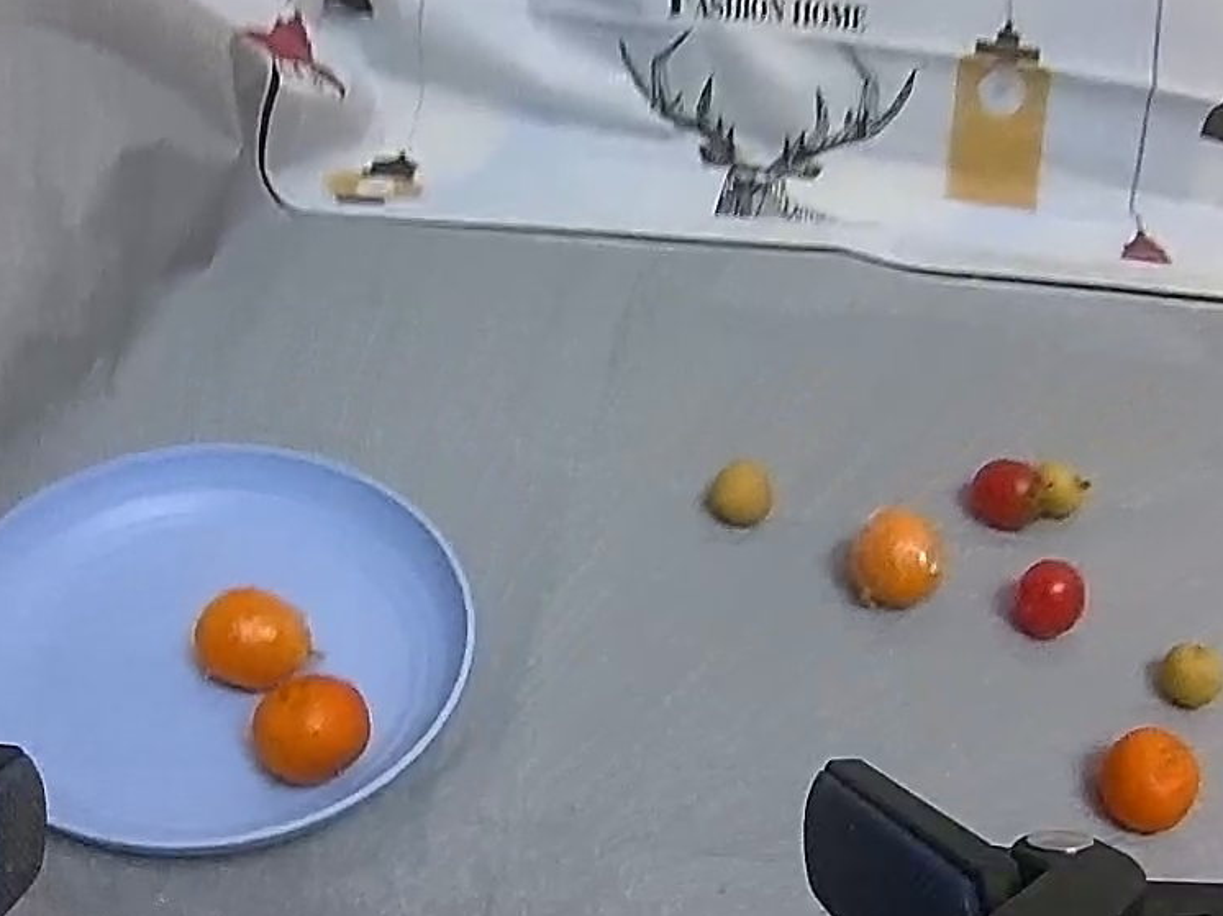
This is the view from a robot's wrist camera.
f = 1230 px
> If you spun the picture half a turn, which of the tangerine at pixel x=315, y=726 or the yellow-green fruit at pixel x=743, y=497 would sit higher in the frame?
The tangerine
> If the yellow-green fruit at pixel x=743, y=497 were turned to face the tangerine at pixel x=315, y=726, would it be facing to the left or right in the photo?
Left
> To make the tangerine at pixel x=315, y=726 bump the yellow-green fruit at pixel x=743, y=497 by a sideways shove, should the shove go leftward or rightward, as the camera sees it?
Rightward
